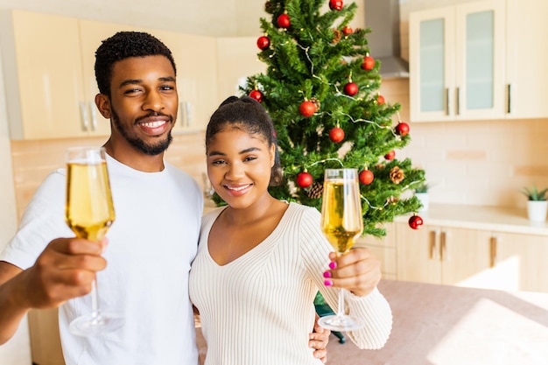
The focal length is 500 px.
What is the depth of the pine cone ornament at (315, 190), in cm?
184.1
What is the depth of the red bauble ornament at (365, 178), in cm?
171.8
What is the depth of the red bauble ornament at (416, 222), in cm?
186.7
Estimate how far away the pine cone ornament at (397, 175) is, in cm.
178.8
